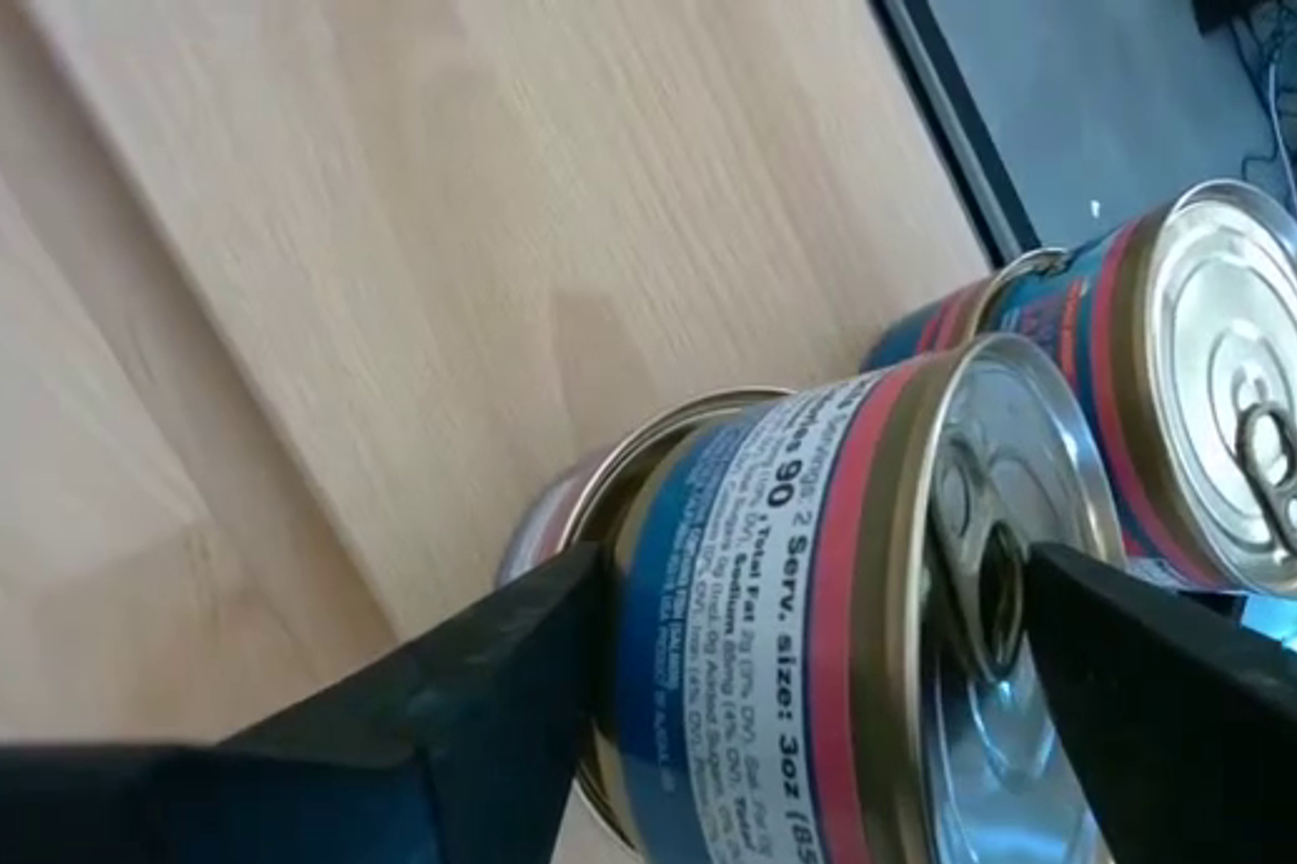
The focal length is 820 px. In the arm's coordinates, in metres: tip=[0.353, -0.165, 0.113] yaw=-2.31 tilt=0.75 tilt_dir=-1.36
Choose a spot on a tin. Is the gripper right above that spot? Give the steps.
Tin: pixel (867, 627)
Spot straight below the gripper: (819, 586)
Offset right in the image ≈ -0.014 m (measured parallel to the ground, though from here the point appears right of the landing spot)
Offset up in the image ≈ -0.006 m
Image right, in the arm's axes = (cos(yaw), sin(yaw)) = (cos(-2.31), sin(-2.31)) = (-0.674, -0.739)
Image up, in the arm's axes = (-sin(yaw), cos(yaw)) = (0.739, -0.674)
Move = offset right * image right + offset up * image up = -0.014 * (-0.674, -0.739) + (-0.006) * (0.739, -0.674) = (0.005, 0.014) m
Target = tip + move = (0.353, -0.165) + (0.005, 0.014) = (0.358, -0.151) m
Distance to move = sqrt(0.005^2 + 0.014^2) = 0.015 m
Lined up (within 0.02 m)? 0.015 < 0.02, so yes
